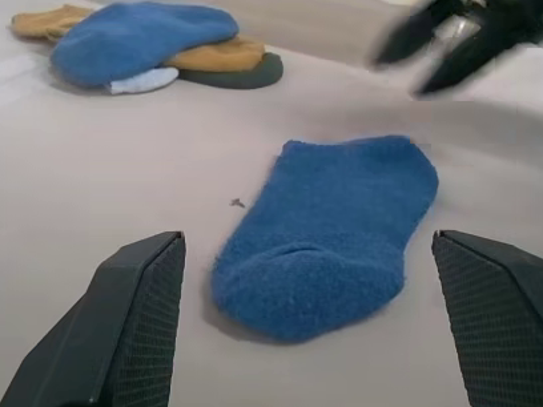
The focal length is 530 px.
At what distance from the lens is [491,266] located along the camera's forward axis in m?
0.081

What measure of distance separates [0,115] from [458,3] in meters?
0.297

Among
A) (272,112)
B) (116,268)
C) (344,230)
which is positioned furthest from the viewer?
(272,112)

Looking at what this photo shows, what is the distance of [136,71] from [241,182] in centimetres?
13.4

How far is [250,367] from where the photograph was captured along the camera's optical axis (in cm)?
19.0

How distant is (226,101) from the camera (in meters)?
0.375

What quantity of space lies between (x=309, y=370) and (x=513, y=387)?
0.418 feet

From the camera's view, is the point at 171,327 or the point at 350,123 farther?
the point at 350,123

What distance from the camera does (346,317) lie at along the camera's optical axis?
21.0 cm

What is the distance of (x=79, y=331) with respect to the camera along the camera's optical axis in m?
0.067

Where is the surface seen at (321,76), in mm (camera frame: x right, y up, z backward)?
(42, 106, -441)

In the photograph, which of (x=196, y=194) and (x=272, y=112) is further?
(x=272, y=112)

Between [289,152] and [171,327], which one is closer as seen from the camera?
[171,327]

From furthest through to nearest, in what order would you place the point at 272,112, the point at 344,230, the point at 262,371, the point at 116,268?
the point at 272,112 → the point at 344,230 → the point at 262,371 → the point at 116,268

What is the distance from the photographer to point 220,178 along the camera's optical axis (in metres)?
0.294

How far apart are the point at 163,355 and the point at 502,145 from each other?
35.0 cm

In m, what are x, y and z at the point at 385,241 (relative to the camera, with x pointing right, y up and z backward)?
(0.054, -0.018, -0.252)

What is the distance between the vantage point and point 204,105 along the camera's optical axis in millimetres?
364

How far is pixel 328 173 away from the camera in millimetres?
296

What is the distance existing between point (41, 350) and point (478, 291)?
6.6 centimetres

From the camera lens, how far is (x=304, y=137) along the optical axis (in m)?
0.346

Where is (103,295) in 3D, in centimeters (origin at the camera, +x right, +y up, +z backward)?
(-2.4, -1.3, -7.3)

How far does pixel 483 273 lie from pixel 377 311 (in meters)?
0.142
